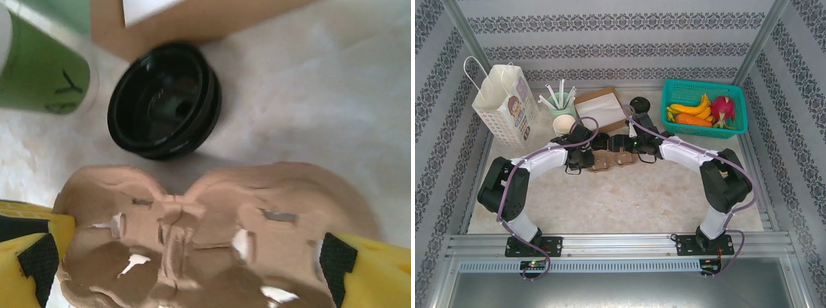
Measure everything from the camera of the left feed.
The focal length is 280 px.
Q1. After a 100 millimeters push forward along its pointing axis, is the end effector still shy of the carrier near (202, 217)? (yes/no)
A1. no

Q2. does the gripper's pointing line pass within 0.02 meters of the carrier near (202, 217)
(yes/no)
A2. no

